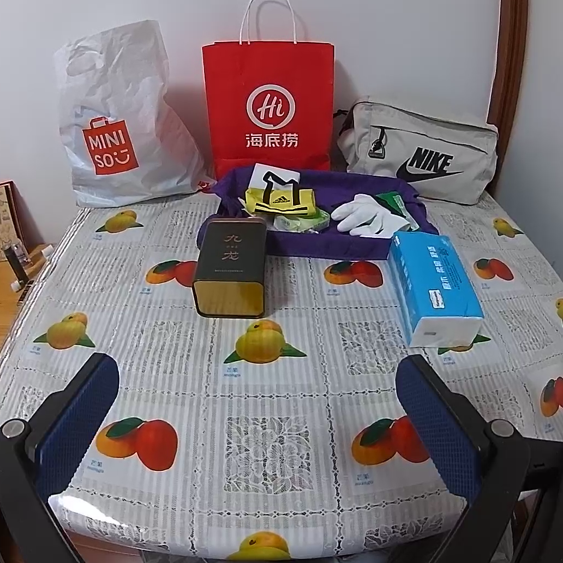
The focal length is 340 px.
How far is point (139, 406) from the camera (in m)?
0.303
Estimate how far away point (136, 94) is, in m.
0.452
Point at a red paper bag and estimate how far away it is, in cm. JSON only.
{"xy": [271, 106], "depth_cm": 54.6}
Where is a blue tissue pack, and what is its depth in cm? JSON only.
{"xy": [435, 288], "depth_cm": 34.3}
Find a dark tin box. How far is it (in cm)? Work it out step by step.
Position in the image: (232, 266)
Endpoints: (195, 267), (264, 268)
Apparent size = √((264 − 195)² + (268 − 267)²) = 69 px
Actual size ≈ 7.7 cm
Distance = focal length × actual size ÷ apparent size = 340 × 7.7 ÷ 69 = 37.9 cm
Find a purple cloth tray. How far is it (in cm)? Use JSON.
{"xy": [372, 243], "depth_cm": 45.4}
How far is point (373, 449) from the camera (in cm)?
26.6
